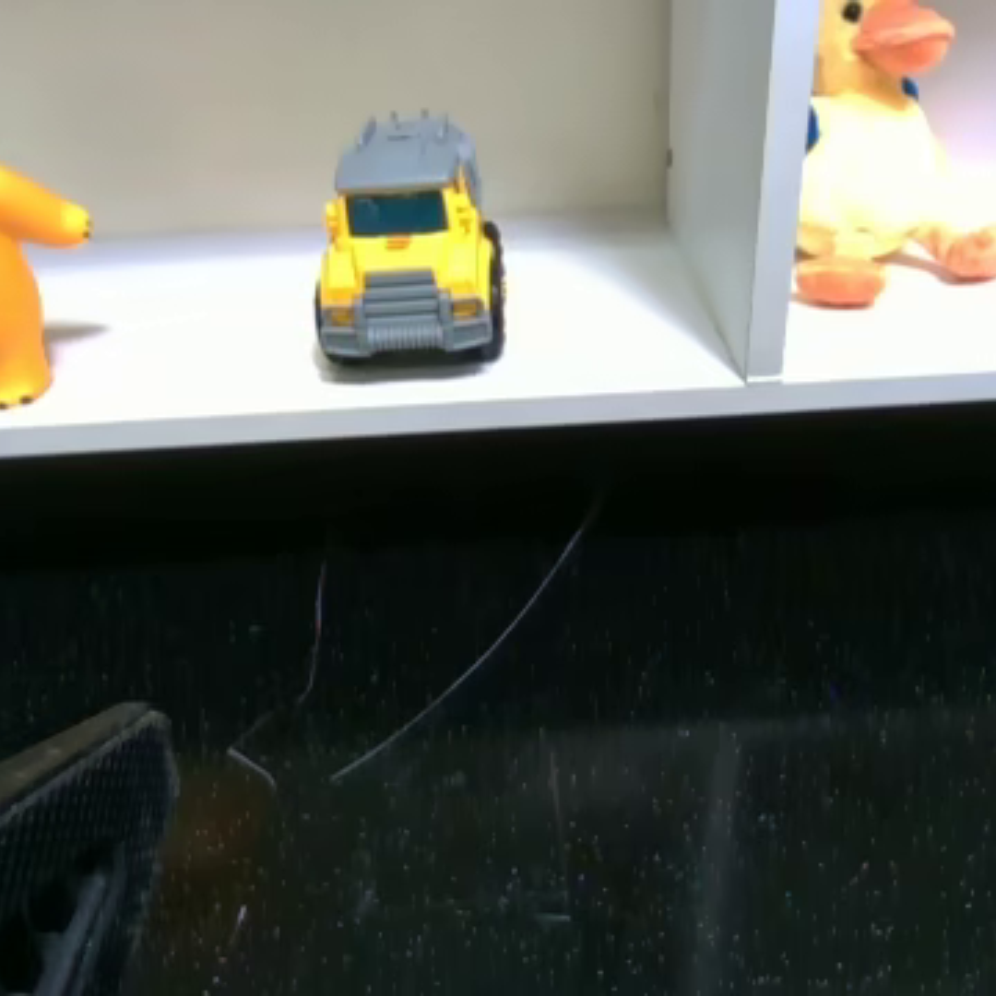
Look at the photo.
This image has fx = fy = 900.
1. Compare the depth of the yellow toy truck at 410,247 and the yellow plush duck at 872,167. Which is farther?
The yellow plush duck is the more distant one.
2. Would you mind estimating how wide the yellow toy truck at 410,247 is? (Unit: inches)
Best guess: 2.2 in.
